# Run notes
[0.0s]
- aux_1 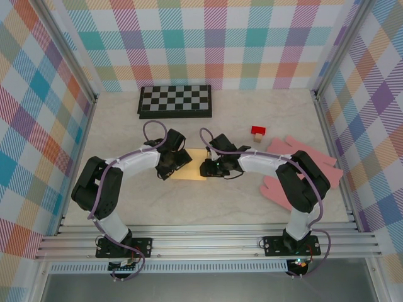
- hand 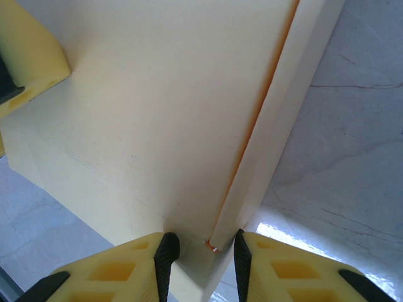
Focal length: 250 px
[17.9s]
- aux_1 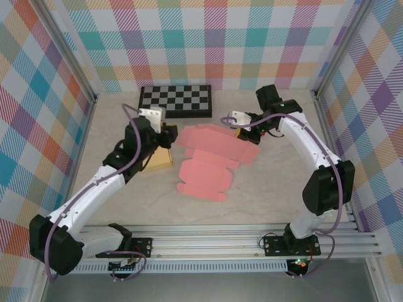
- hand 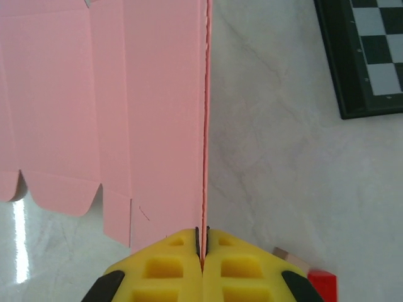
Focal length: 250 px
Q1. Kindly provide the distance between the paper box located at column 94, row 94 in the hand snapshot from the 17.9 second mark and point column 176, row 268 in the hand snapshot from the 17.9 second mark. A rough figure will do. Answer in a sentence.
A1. The distance of the paper box located at column 94, row 94 in the hand snapshot from the 17.9 second mark from point column 176, row 268 in the hand snapshot from the 17.9 second mark is about 0.18 m.

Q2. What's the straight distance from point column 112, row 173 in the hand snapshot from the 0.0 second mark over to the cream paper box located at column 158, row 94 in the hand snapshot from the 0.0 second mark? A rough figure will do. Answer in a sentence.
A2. The segment joining point column 112, row 173 in the hand snapshot from the 0.0 second mark and the cream paper box located at column 158, row 94 in the hand snapshot from the 0.0 second mark has a length of 0.04 m.

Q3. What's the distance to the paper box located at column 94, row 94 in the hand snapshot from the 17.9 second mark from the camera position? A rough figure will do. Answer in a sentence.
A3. The paper box located at column 94, row 94 in the hand snapshot from the 17.9 second mark has a depth from the camera of 0.21 m.

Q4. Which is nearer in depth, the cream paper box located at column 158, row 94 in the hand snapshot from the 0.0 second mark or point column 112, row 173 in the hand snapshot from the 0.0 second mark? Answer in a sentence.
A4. Comparing the cream paper box located at column 158, row 94 in the hand snapshot from the 0.0 second mark and point column 112, row 173 in the hand snapshot from the 0.0 second mark, the smaller distance from the camera belongs to the cream paper box located at column 158, row 94 in the hand snapshot from the 0.0 second mark.

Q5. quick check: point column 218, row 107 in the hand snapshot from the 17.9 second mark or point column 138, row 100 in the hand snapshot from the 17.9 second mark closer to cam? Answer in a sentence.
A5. In the depth comparison of point column 218, row 107 in the hand snapshot from the 17.9 second mark and point column 138, row 100 in the hand snapshot from the 17.9 second mark, the closer one is point column 138, row 100 in the hand snapshot from the 17.9 second mark.

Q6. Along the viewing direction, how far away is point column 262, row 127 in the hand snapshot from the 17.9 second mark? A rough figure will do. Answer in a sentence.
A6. From the look of it, point column 262, row 127 in the hand snapshot from the 17.9 second mark is 0.32 m from the camera.

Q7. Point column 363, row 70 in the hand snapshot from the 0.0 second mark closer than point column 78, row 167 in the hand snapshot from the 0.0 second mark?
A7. Yes

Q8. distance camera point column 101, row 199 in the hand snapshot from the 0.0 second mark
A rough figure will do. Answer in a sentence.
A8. Seen from the camera, point column 101, row 199 in the hand snapshot from the 0.0 second mark lies at a depth of 0.11 m.

